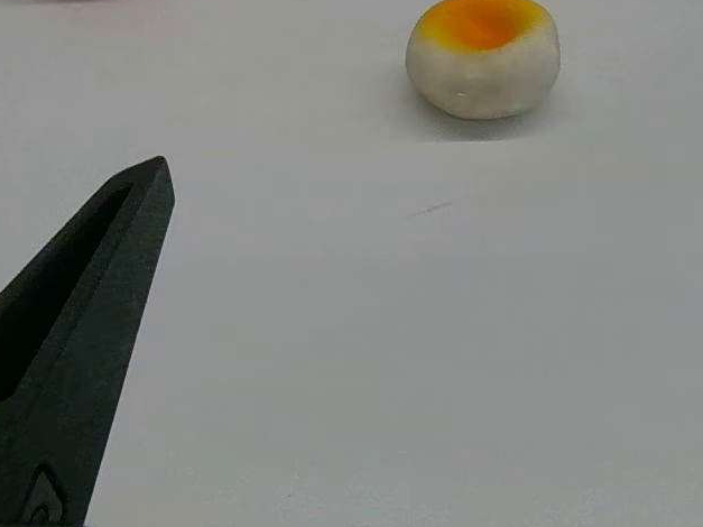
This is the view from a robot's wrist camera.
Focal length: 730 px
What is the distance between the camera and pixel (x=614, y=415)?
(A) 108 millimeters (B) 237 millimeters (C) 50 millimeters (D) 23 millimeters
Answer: B
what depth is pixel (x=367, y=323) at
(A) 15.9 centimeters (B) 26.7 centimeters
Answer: B
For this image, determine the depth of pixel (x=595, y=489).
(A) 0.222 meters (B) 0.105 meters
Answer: A
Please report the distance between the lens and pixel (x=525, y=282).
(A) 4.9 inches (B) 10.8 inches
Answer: B
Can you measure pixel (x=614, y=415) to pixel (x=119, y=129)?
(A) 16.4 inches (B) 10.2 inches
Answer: B
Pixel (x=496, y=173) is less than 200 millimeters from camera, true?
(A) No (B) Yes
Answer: A
